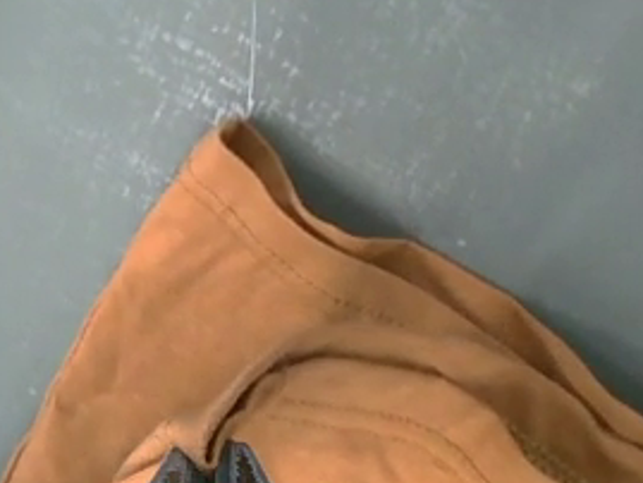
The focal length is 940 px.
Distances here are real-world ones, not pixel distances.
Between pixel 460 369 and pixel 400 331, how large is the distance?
0.01 metres

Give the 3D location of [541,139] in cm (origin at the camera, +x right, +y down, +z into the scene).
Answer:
(4.2, -1.9, 18.6)

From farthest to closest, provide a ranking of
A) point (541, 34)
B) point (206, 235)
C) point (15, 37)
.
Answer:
point (15, 37)
point (206, 235)
point (541, 34)

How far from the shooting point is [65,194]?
0.23m

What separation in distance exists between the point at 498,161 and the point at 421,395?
0.162ft

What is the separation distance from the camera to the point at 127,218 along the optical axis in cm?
22.9

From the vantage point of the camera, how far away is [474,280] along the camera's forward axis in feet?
0.64

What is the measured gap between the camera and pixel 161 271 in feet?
0.72

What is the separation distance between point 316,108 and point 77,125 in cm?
6.4

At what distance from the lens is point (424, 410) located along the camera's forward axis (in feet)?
0.63

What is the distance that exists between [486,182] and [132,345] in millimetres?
96

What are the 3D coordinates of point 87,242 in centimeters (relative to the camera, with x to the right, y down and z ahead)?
(-6.0, 0.0, 23.5)

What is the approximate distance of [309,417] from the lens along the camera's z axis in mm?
200

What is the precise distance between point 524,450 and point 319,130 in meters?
0.08

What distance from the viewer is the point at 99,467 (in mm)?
242

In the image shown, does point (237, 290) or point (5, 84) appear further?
point (5, 84)

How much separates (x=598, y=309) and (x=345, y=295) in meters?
0.05

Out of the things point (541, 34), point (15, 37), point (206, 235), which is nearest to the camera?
point (541, 34)

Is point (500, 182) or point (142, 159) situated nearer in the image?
point (500, 182)

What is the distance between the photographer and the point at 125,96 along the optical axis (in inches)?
8.73

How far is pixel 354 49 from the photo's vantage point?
19.7cm

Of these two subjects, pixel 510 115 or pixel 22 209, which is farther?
pixel 22 209

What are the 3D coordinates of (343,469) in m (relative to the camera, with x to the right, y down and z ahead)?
(0.005, 0.049, 0.197)
